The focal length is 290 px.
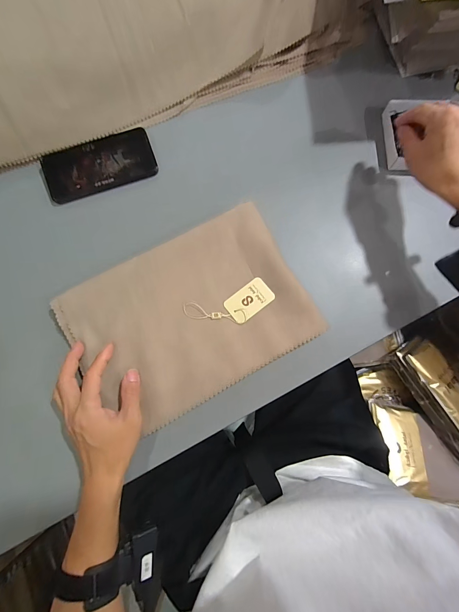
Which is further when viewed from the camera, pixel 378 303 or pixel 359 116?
pixel 359 116

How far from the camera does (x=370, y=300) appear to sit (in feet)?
1.378

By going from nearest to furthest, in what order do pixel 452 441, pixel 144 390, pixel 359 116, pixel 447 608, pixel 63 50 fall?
pixel 447 608
pixel 144 390
pixel 63 50
pixel 359 116
pixel 452 441

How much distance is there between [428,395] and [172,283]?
838mm

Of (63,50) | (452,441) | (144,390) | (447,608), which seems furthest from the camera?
(452,441)

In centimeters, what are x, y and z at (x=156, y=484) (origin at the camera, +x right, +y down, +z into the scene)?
(-11.1, 27.2, 44.2)

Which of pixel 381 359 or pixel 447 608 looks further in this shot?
pixel 381 359

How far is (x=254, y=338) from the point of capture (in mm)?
384

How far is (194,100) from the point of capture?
47.9 cm

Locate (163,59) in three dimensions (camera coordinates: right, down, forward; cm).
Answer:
(-10.0, -37.4, 44.2)

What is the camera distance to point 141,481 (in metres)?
0.441

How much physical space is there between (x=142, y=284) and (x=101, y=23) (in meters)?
0.385

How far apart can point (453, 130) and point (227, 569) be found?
57.1 cm

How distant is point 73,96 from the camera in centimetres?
43.2

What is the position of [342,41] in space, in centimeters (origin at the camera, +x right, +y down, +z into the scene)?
(19.5, -45.5, 50.0)

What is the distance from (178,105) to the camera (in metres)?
0.475

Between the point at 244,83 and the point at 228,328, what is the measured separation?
1.364 feet

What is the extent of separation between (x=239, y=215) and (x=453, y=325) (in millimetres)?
816

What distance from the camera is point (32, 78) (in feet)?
1.357

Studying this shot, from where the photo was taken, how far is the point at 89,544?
0.300m

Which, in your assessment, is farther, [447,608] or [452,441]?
[452,441]

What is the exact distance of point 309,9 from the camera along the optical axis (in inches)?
18.31

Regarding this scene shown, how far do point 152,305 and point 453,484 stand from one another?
988mm
